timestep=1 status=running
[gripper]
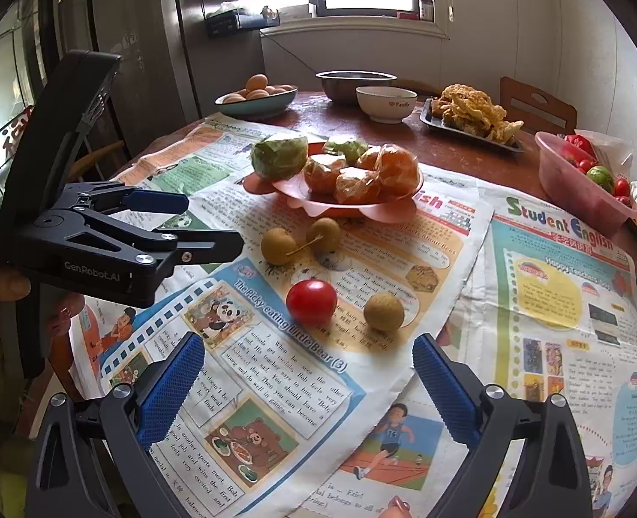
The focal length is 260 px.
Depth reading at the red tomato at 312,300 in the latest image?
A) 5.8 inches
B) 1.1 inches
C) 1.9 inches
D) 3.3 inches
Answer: A
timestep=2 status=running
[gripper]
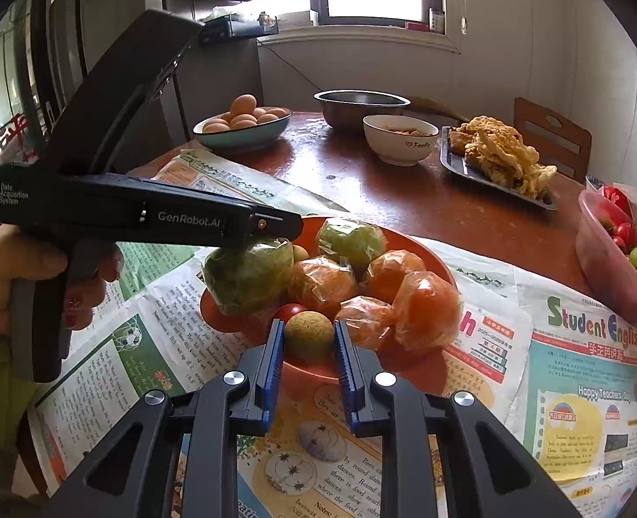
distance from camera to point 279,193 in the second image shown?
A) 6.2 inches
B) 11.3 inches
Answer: B
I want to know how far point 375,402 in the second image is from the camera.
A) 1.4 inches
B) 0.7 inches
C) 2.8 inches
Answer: C
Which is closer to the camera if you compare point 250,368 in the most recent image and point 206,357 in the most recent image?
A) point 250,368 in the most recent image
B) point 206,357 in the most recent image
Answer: A
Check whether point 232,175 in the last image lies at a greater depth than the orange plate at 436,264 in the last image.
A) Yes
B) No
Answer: A
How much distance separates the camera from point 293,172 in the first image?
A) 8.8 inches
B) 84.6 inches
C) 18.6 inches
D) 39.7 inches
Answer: A
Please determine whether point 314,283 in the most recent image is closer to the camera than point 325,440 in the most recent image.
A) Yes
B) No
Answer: B
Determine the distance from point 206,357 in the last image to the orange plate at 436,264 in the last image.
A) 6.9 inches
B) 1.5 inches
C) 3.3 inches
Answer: A
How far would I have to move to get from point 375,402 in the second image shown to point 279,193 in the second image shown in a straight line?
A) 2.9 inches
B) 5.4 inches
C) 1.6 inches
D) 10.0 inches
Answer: D
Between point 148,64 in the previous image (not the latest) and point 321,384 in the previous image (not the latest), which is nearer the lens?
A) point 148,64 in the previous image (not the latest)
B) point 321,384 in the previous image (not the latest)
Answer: B
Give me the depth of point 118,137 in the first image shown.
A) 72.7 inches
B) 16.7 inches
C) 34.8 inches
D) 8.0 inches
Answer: C
